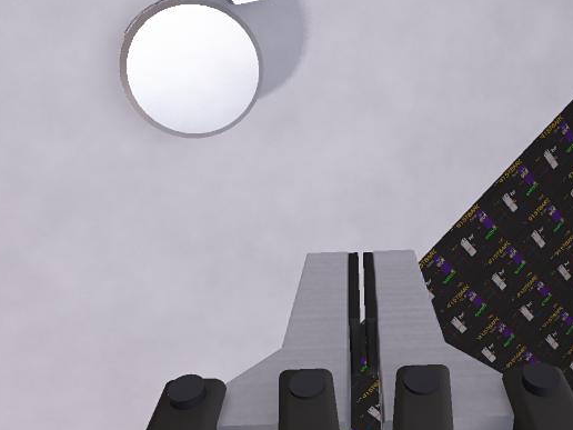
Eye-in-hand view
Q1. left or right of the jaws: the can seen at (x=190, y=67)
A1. Left.

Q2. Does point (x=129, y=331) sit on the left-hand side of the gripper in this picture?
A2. Yes.

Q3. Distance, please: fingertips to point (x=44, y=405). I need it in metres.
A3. Roughly 0.398 m.

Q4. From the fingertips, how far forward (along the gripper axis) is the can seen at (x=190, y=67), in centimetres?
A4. Roughly 25.7 cm.

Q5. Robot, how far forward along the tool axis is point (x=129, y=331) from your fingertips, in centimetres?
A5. Roughly 24.6 cm.

